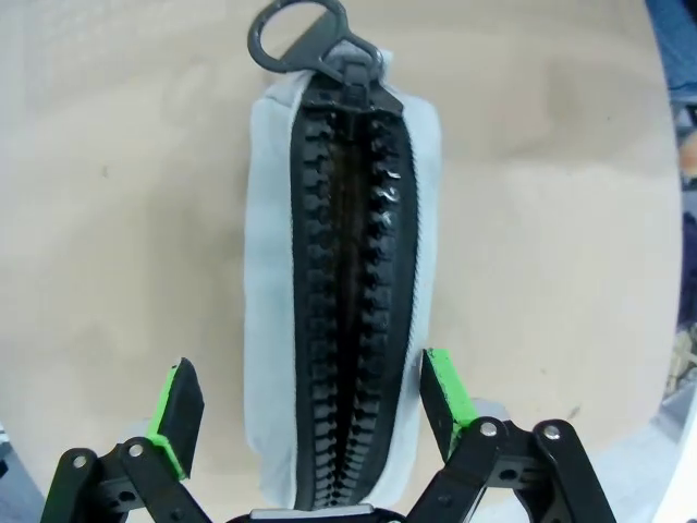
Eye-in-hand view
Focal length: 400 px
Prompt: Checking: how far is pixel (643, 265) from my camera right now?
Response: 20.7 cm

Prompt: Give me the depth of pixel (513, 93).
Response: 19.2 cm

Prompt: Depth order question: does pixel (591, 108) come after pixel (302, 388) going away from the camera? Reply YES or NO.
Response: YES

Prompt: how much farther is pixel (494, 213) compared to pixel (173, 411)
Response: 10.6 cm

